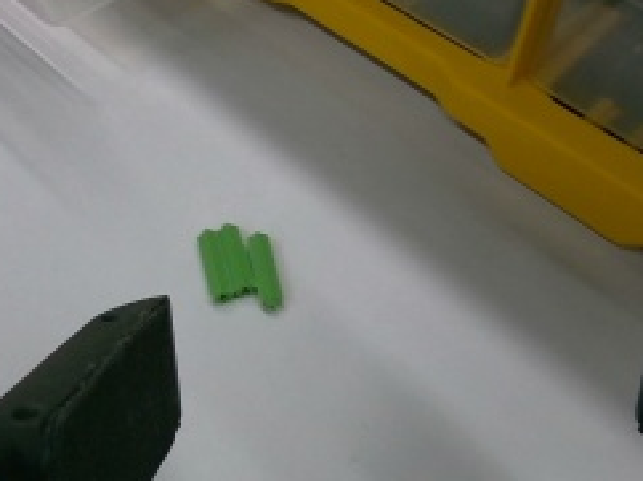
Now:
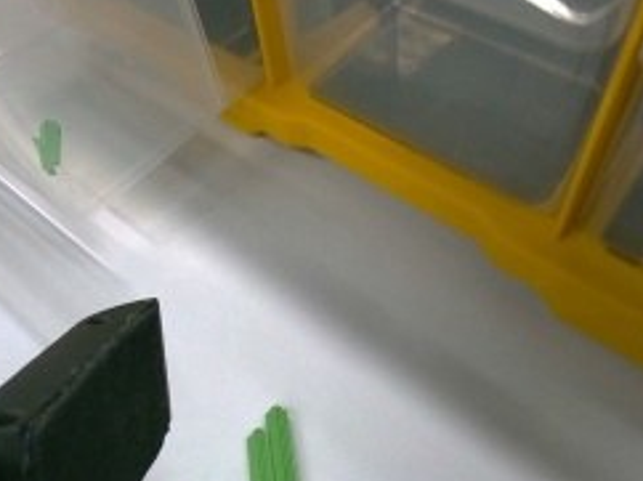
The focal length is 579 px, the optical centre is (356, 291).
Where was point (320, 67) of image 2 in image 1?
out of view
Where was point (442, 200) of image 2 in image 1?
[407, 51]
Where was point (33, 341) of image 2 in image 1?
out of view
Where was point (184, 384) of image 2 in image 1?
[143, 190]
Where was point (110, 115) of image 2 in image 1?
out of view
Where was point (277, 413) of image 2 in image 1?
[230, 218]
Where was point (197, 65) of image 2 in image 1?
out of view
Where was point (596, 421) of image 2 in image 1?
[526, 254]
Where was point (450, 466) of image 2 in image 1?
[387, 277]
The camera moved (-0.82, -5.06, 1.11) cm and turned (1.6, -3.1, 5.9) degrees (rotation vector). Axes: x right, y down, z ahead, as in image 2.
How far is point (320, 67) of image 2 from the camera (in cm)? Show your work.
In image 1: out of view, so can't triangulate
Estimated depth: about 20.4 cm
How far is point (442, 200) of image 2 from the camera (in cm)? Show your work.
In image 1: (407, 51)
Lens distortion: small
With the camera's turn undone = (407, 51) rotated by (-1.6, 3.1, -5.9) degrees = (414, 63)
Disparity in y = 63 - 200 = -137 px
Pixels from centre = 63 - 291 = -228 px
Depth = (focal length * move down - pixels from centre * move ahead) / disparity = (579 * (-5.06) - (-228) * 1.11) / (-137) = (-2929.74 - (-253.08)) / (-137) = -2676.66 / (-137) = 19.5 cm
